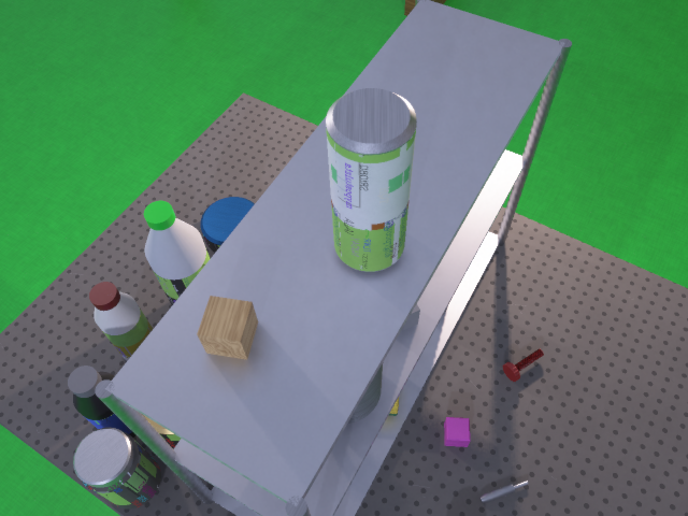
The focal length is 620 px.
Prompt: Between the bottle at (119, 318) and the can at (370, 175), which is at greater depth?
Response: bottle

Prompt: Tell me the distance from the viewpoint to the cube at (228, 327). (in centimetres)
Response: 40.3

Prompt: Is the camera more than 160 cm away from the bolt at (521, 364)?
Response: Nope

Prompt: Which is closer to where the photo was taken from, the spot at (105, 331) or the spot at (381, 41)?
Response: spot at (105, 331)

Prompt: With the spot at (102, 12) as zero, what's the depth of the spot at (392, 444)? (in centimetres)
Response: -159.0

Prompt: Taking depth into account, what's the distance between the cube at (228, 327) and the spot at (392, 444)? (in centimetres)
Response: 38.2

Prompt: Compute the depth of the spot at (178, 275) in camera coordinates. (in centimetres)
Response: 69.7

